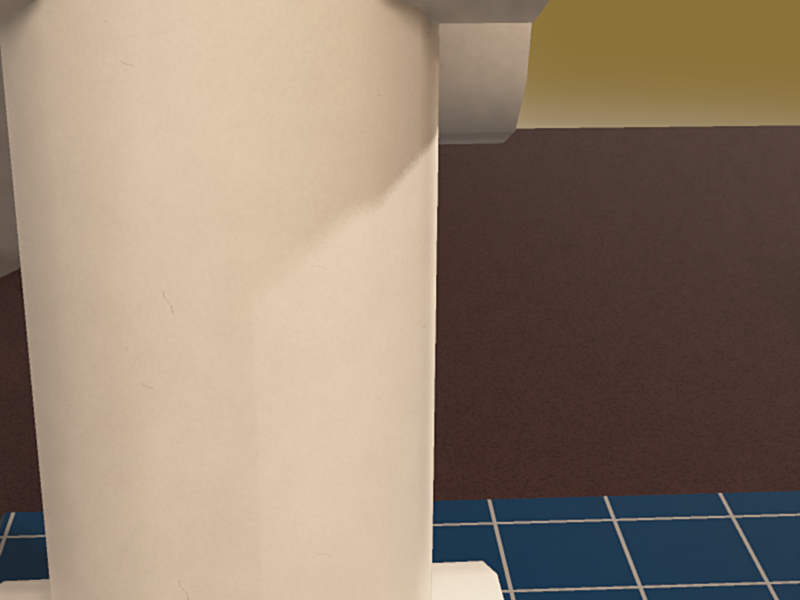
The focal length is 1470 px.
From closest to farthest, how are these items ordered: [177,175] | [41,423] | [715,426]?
[177,175], [41,423], [715,426]

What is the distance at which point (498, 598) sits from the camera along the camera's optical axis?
1.025ft

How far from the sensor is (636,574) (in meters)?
0.578

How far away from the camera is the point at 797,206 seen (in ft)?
13.068

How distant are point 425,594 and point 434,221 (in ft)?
0.257

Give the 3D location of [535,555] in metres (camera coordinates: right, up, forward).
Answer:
(0.054, -0.103, 0.590)

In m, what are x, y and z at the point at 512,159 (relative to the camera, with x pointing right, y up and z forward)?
(0.335, 0.418, 4.371)

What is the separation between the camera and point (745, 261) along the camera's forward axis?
359.0cm

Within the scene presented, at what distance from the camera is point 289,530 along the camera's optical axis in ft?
0.851

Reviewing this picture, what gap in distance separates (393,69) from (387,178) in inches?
0.73

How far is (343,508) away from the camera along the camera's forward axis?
10.35 inches

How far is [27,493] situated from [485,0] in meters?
2.403

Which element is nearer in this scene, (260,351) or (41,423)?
(260,351)

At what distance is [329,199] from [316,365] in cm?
2.9

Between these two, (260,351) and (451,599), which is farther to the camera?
(451,599)

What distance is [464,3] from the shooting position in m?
0.244

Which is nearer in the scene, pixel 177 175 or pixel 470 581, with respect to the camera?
pixel 177 175

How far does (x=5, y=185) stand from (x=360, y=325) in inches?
129.98

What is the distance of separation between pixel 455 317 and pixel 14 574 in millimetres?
2693

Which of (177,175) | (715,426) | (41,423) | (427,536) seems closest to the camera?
(177,175)

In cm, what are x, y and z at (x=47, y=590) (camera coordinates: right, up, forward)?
(-7.6, -6.3, 31.7)

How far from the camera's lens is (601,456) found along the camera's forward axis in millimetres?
2660

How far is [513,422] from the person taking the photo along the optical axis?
9.129ft
